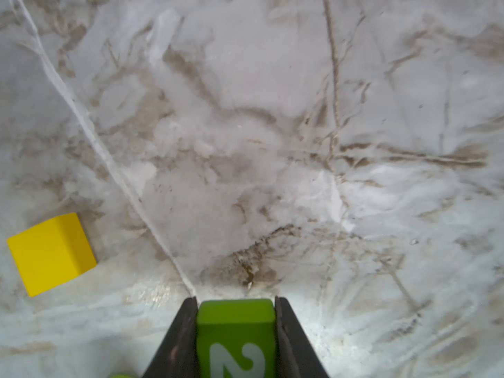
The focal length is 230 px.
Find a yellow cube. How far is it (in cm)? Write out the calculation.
Location: (50, 250)
Opposite edges: (39, 224), (64, 282)
Size in pixels = sqrt((64 - 39)^2 + (282 - 224)^2) = 63 px
Real size ≈ 3.0 cm
Depth = focal length * real size / size in pixels = 230 * 3.0 / 63 = 11.0 cm
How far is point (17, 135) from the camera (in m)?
0.13
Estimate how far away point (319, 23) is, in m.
0.13
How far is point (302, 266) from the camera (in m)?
0.13
